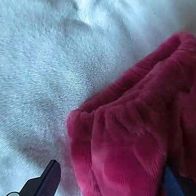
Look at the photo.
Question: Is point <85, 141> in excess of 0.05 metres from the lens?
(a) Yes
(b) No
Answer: a

